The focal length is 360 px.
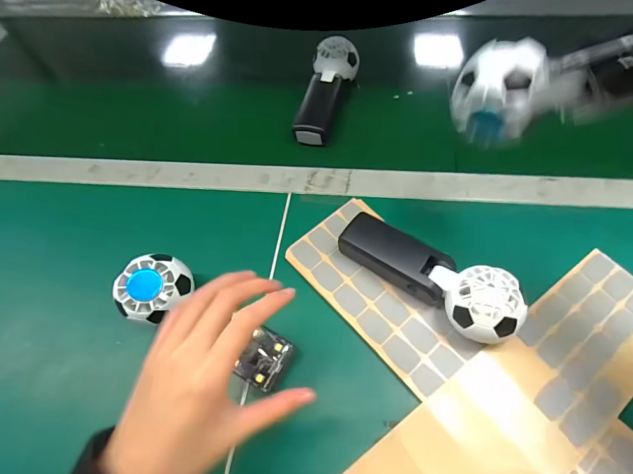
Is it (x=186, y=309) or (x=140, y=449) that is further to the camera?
(x=186, y=309)

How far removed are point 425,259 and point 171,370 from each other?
0.697 feet

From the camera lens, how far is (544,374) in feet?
0.91

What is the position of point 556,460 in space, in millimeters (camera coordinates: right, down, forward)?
(179, 166, 249)

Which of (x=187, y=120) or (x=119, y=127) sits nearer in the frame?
(x=119, y=127)

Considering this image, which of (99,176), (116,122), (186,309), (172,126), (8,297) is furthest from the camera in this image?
(172,126)

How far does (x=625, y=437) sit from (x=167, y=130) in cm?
155.6

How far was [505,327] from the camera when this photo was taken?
0.26 metres

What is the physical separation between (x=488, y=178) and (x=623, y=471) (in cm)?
29.1

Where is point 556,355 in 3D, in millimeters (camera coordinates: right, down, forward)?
(206, 101, 287)

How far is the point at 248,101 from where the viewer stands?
1764 millimetres

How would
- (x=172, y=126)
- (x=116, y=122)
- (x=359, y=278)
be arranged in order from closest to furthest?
(x=359, y=278)
(x=116, y=122)
(x=172, y=126)

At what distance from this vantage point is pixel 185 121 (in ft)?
5.08

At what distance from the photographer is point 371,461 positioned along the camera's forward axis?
27.2cm

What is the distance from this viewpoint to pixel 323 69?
1.611 ft

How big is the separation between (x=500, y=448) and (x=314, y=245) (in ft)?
0.78

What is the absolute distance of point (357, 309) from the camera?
33.6 centimetres

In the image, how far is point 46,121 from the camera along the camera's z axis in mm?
1081

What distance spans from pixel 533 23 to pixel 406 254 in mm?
562

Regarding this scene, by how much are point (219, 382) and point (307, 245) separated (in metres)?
0.19

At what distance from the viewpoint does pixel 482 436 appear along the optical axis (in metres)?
0.27

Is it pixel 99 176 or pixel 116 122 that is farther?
pixel 116 122

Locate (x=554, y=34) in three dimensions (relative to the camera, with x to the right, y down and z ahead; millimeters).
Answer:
(412, -352, 579)
